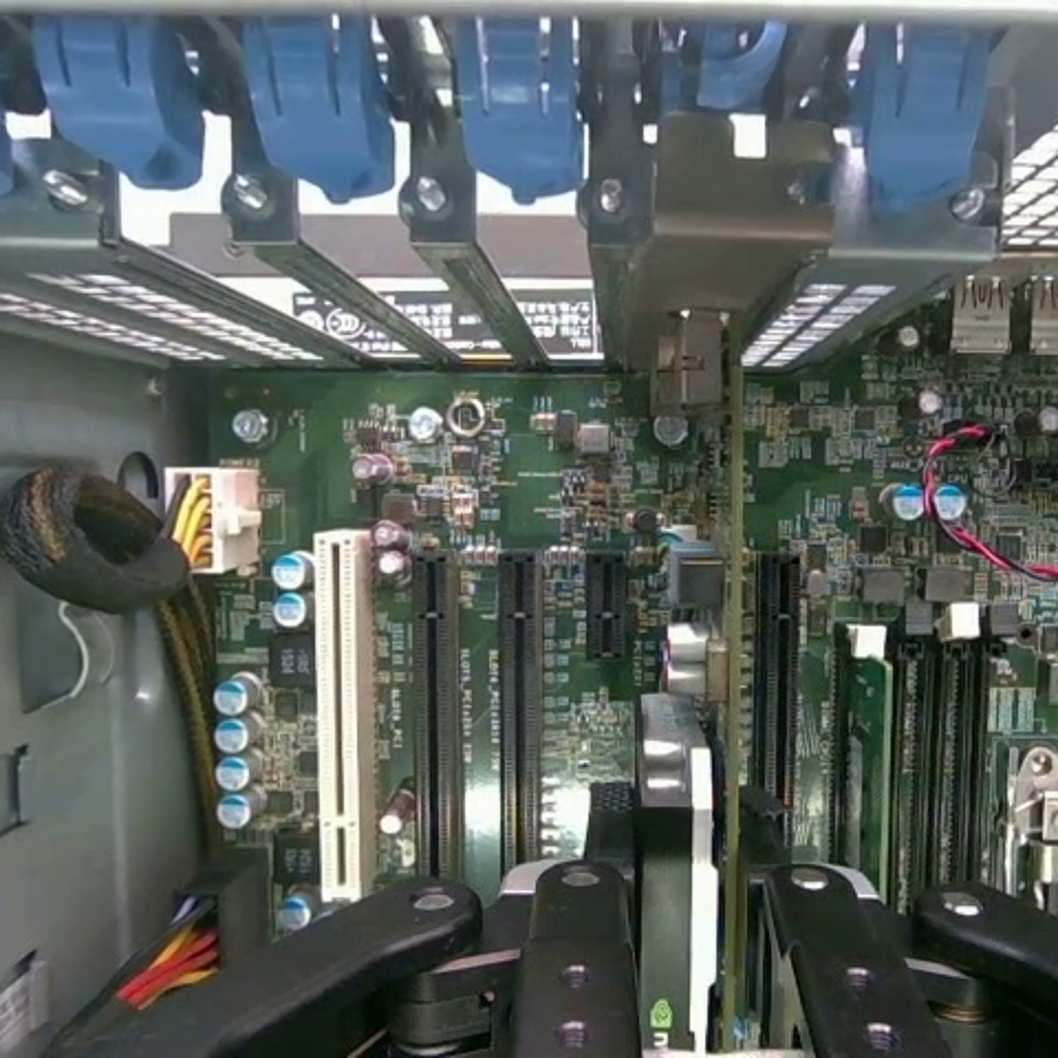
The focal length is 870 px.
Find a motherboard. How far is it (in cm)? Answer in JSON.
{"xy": [532, 439], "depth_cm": 20.7}
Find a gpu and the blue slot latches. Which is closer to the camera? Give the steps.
Gpu: pixel (675, 814), depth: about 12.3 cm
Blue slot latches: pixel (523, 100), depth: about 8.5 cm
Depths: 8.5 < 12.3
Answer: blue slot latches
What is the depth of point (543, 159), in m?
0.090
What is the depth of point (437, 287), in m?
0.206
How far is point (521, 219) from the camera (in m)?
0.208
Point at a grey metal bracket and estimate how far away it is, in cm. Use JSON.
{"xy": [697, 243], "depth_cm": 9.9}
